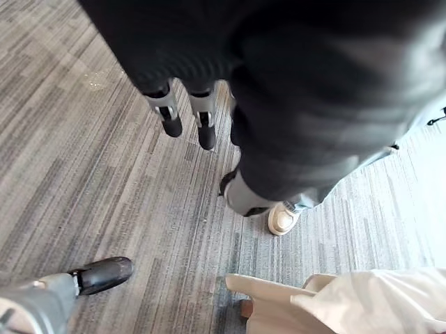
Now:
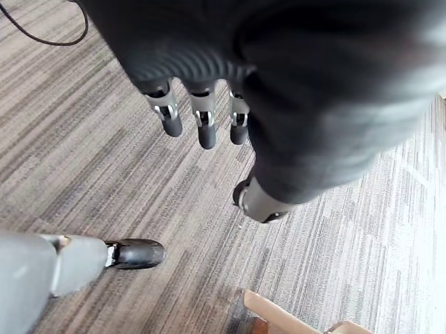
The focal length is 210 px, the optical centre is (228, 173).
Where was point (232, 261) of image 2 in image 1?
[205, 254]
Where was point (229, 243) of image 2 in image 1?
[198, 238]
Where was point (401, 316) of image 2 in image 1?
[378, 258]
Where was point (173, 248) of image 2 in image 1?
[142, 260]
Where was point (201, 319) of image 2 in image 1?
[187, 318]
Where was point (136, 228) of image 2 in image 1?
[96, 251]
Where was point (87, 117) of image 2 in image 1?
[17, 157]
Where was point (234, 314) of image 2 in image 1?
[219, 303]
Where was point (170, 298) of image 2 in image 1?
[150, 308]
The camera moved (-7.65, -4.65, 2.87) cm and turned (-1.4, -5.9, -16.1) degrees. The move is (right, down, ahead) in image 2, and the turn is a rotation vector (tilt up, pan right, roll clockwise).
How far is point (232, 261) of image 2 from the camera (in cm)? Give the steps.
Same point in image 1: (205, 254)
Lens distortion: small
Without the rotation = (205, 254) rotated by (1.4, 5.9, 16.1) degrees = (206, 241)
Shift in x = 206 - 232 = -26 px
Pixels from centre = 206 - 228 = -22 px
Depth = (focal length * move right - pixels from centre * move ahead) / shift = (210 * (-7.65) - (-22) * 2.87) / (-26) = (-1606.5 - (-63.14)) / (-26) = -1543.36 / (-26) = 59.4 cm
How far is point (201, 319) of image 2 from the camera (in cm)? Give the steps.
Same point in image 1: (187, 318)
Lens distortion: small
Without the rotation = (187, 318) rotated by (1.4, 5.9, 16.1) degrees = (173, 294)
Shift in x = 173 - 201 = -28 px
Pixels from centre = 173 - 228 = -55 px
Depth = (focal length * move right - pixels from centre * move ahead) / shift = (210 * (-7.65) - (-55) * 2.87) / (-28) = (-1606.5 - (-157.85)) / (-28) = -1448.65 / (-28) = 51.7 cm
